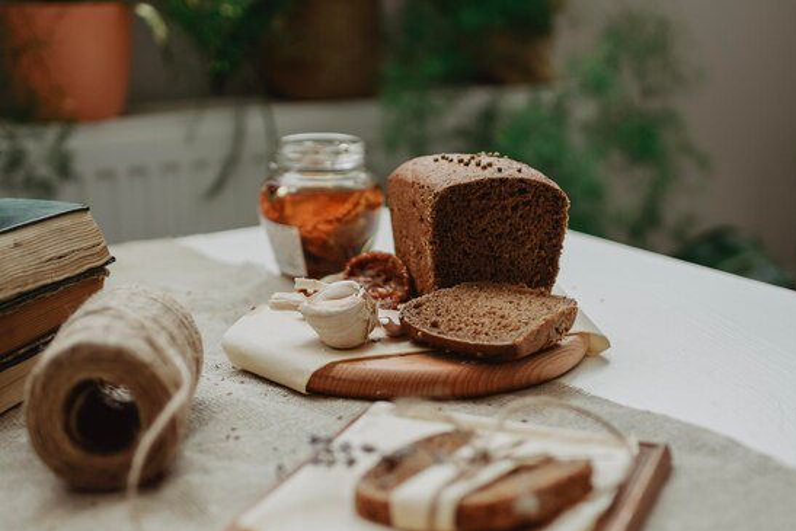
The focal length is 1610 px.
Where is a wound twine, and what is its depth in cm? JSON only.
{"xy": [115, 389], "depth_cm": 83.6}
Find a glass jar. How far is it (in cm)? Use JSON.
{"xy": [319, 202], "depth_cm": 106.3}
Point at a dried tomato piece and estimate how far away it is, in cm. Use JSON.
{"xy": [381, 278], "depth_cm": 102.8}
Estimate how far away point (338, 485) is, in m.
0.762
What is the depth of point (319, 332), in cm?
91.6
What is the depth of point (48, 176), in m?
1.489
